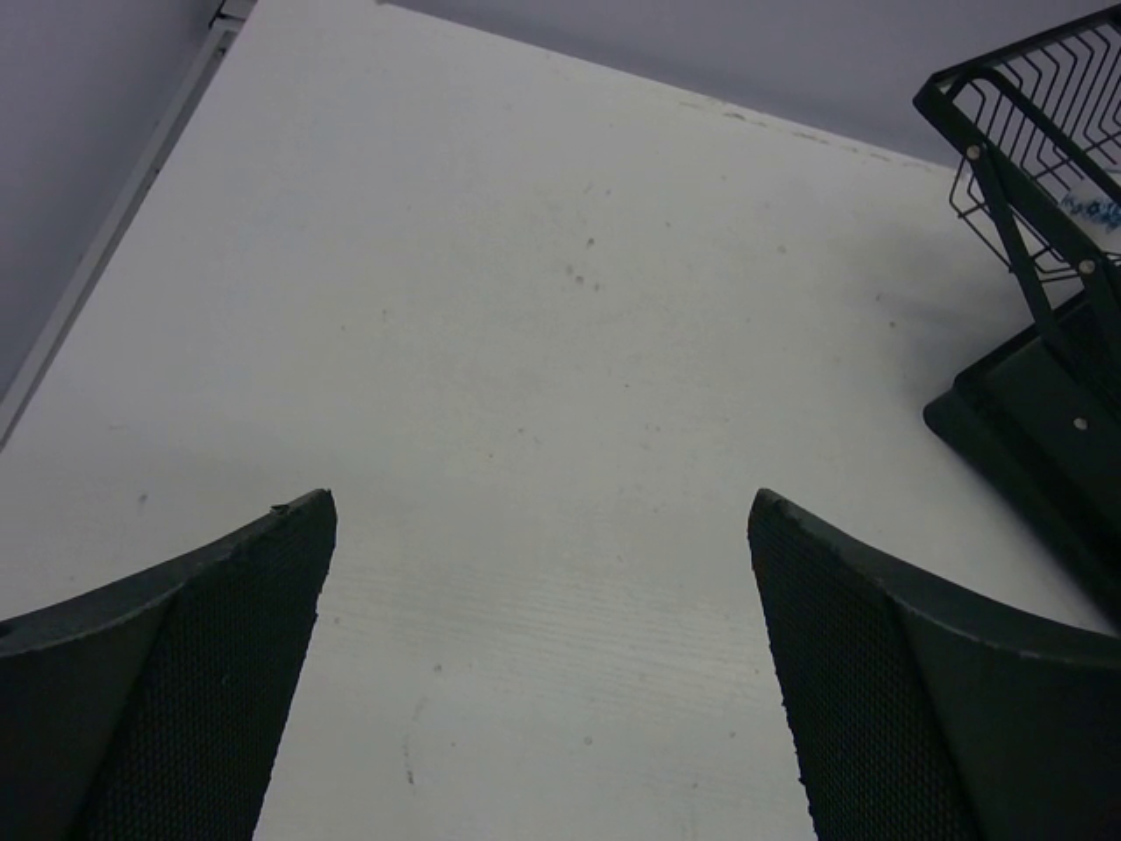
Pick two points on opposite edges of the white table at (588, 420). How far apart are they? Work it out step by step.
True size: about 59.6 cm
Edges: (21, 420), (922, 420)
Size in pixels = 922 - 21 = 901 px
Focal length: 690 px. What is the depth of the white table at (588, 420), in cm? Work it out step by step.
Distance = focal length * true size / size in pixels = 690 * 59.6 / 901 = 45.6 cm
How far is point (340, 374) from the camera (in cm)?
43.6
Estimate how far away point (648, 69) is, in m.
0.616
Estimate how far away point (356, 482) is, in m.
0.410
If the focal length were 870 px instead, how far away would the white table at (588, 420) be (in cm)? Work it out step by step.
Distance = focal length * true size / size in pixels = 870 * 59.6 / 901 = 57.5 cm
